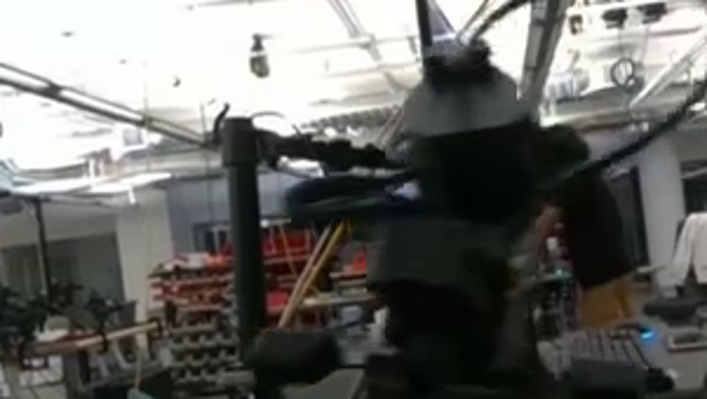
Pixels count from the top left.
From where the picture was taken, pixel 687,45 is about 4.8 m away.
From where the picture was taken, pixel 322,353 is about 0.4 m away.
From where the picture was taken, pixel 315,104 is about 5.0 m away.
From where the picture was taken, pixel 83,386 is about 3.7 m away.
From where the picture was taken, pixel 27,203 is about 5.2 m away.
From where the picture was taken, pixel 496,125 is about 0.3 m away.
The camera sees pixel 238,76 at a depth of 5.1 m.
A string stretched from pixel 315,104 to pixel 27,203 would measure 2.0 m.
